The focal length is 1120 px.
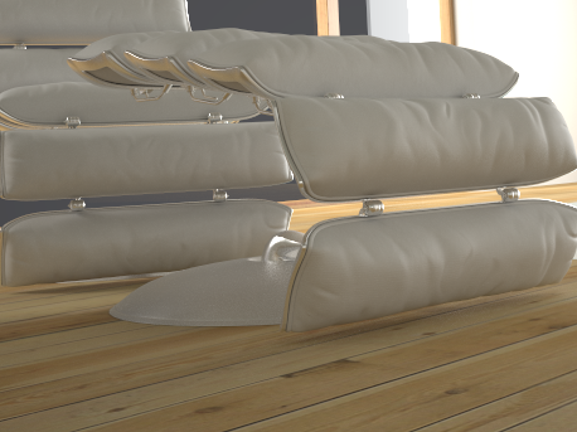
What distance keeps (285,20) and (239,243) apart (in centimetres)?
287

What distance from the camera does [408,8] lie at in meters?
5.58

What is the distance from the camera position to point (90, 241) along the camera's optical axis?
2.11m

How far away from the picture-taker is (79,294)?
6.75 ft

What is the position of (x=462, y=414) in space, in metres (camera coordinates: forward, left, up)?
(0.97, -0.15, -0.17)

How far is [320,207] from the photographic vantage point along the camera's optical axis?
497 cm

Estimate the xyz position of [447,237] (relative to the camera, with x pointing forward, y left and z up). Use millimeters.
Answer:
(1488, -212, -28)

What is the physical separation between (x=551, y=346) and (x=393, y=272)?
0.23 metres

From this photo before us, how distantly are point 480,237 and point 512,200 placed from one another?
125 millimetres

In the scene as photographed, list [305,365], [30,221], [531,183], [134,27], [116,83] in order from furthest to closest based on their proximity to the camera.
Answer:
[134,27] > [30,221] > [116,83] > [531,183] > [305,365]

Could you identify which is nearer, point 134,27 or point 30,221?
point 30,221

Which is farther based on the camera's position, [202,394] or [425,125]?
[425,125]

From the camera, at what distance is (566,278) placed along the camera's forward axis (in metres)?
1.87

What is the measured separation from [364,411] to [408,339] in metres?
0.37

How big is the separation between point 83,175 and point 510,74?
0.81m

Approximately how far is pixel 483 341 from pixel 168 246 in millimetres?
970

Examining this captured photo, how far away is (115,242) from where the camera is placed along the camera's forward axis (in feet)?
6.98

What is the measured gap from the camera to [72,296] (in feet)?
6.64

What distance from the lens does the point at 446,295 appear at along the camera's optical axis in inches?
59.2

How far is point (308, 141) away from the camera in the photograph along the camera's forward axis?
135cm

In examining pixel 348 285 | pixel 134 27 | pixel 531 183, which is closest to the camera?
pixel 348 285

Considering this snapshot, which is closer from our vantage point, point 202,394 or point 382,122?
point 202,394

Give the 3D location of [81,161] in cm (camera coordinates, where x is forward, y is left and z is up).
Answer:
(207, 38, 10)
